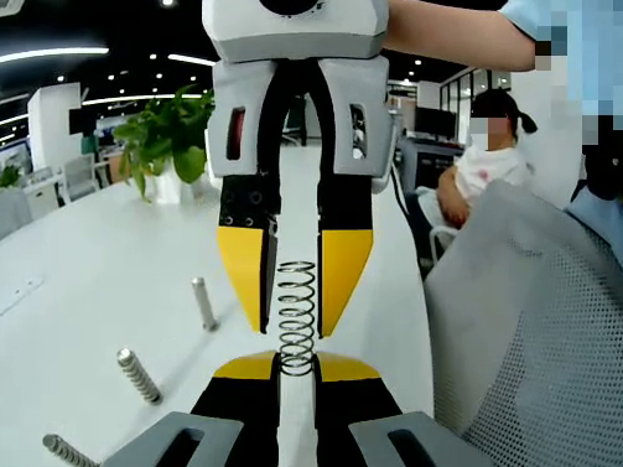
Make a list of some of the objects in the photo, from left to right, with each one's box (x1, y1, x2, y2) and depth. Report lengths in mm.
1. white office chair: [63, 155, 99, 202], 2209 mm
2. green potted plant: [114, 87, 213, 203], 514 mm
3. metal screw: [118, 348, 161, 404], 142 mm
4. metal screw: [192, 277, 219, 332], 241 mm
5. white office chair: [415, 187, 458, 266], 841 mm

